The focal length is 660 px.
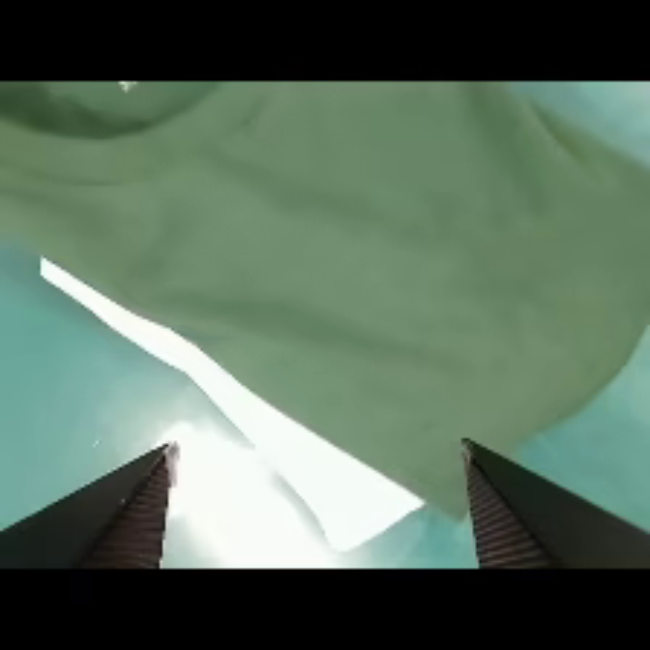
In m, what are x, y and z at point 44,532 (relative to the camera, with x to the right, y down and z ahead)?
(-0.041, 0.030, 0.116)

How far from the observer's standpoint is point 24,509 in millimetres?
403

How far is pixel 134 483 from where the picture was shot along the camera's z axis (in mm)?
140

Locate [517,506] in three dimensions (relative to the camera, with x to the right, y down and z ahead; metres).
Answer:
(0.047, 0.029, 0.132)

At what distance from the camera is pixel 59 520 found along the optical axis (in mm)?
121

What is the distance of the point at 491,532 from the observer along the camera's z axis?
14.7 centimetres

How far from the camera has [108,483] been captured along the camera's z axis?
0.140 m

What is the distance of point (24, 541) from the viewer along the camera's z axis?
0.112 m

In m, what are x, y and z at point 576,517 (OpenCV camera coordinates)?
(0.053, 0.029, 0.121)

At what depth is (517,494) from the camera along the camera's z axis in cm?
13.5

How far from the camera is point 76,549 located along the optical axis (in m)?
0.113

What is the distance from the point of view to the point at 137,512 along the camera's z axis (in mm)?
139
